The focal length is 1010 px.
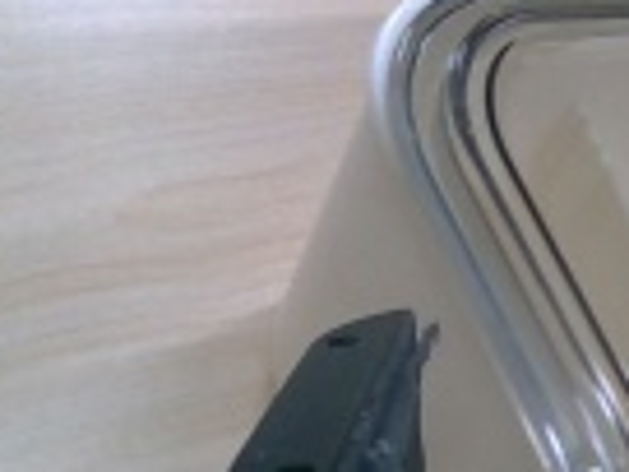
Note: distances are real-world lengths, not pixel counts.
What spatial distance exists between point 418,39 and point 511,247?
3.5 centimetres

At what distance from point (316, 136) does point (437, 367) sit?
0.121 m

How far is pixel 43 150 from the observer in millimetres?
204

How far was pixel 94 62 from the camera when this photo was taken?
219 mm

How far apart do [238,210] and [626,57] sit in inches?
3.25

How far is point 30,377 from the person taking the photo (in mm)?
179

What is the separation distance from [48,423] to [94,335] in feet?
0.059

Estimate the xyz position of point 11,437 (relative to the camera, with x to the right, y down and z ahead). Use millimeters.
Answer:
(-47, 33, 173)

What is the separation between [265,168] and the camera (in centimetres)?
21.8

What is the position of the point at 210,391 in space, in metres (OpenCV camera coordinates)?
(-0.018, 0.028, 0.187)

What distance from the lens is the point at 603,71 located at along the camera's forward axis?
17.4 cm

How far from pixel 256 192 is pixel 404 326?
10.1 cm

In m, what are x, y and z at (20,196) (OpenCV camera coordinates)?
(-0.051, -0.006, 0.197)

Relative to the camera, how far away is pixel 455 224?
0.389 feet

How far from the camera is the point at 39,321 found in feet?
0.607

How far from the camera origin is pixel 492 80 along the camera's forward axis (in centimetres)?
13.5

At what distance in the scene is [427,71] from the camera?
13.3cm
